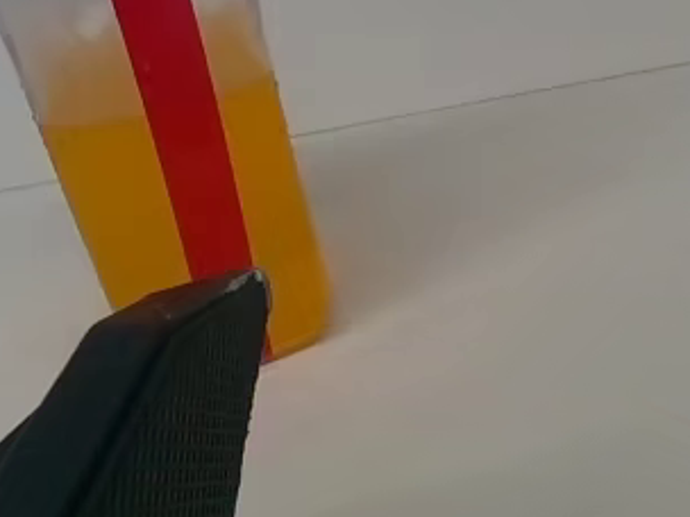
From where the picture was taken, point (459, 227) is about 8.7 in away.
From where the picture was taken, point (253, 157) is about 6.6 in away.
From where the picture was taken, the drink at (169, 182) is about 6.4 in away.
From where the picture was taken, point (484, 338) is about 7.4 in away.
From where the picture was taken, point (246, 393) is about 3.9 in away.
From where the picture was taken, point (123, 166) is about 6.3 in away.
